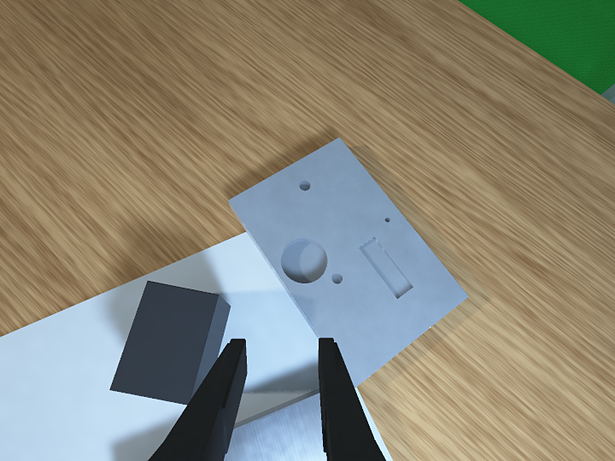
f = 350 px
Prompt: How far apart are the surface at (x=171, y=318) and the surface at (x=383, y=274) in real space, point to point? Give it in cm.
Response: Approximately 20.2 cm.

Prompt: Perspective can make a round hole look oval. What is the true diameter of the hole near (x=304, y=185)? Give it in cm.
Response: Approximately 1.2 cm.

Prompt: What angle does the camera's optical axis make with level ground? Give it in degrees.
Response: Approximately 70°.

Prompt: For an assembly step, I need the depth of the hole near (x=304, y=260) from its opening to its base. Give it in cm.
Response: Approximately 1.3 cm.

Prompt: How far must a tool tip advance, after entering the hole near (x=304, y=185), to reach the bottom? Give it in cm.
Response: Approximately 0.7 cm.

